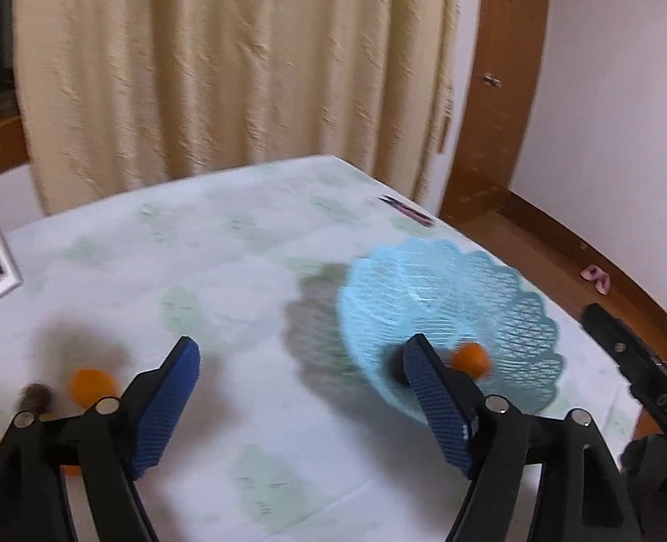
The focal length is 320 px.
From the lens, the surface at 153,338 is about 26.1 cm away.
From the lens, the surface at 221,138 is about 68.8 cm away.
From the lens, the surface at 497,129 is about 163.5 cm away.
